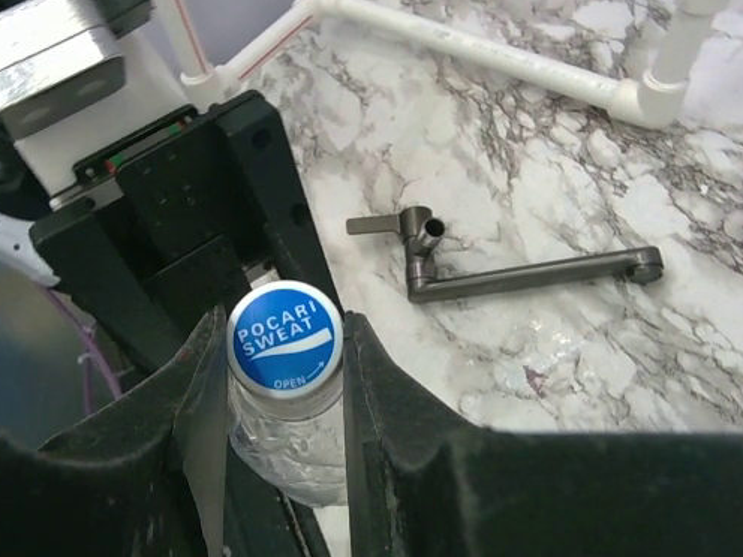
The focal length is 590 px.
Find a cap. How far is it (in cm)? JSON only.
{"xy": [285, 328], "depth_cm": 13.5}
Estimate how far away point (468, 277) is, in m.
0.482
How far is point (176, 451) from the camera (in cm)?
7.1
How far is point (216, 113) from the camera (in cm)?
20.8
